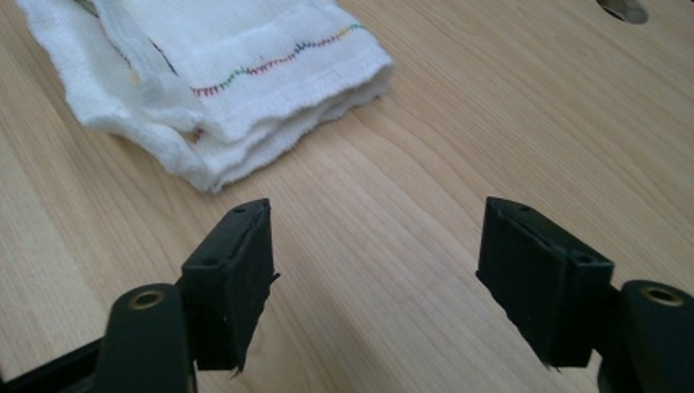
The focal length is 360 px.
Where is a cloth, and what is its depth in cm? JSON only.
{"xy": [208, 77], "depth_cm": 17.0}
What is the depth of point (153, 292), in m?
0.07
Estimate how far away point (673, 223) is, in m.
0.20
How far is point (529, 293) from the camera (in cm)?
7.8
